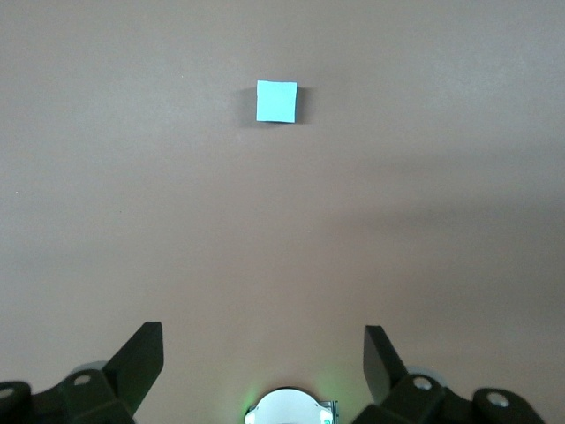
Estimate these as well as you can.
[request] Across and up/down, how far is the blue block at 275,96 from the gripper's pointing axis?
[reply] left: 0.005 metres / up: 0.216 metres
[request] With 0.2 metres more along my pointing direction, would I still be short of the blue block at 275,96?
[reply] yes
